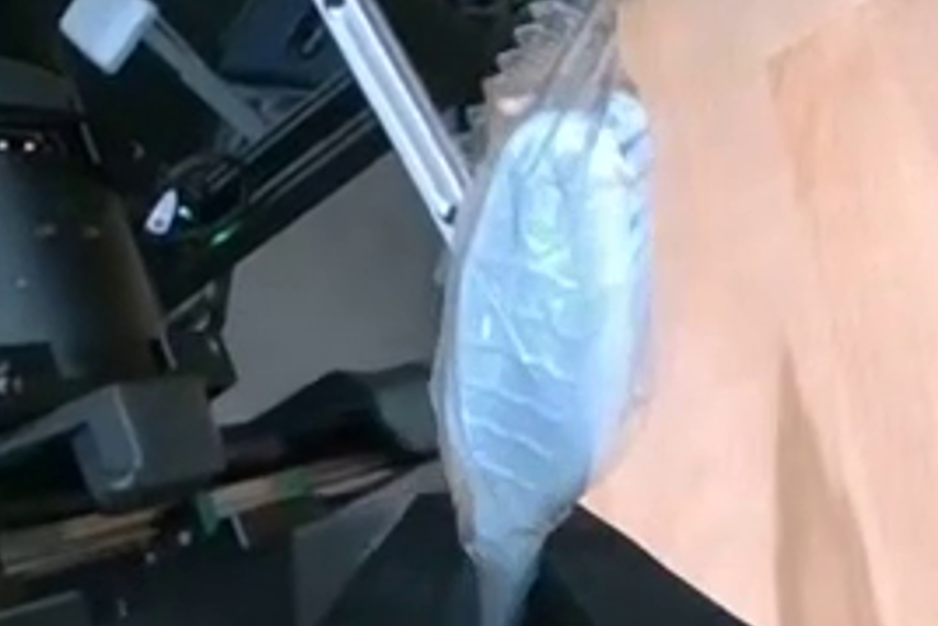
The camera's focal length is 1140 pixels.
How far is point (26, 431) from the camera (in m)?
0.163
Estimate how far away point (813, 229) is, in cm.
38.2
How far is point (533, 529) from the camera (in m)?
0.092
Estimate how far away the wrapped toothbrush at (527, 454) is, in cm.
9.6
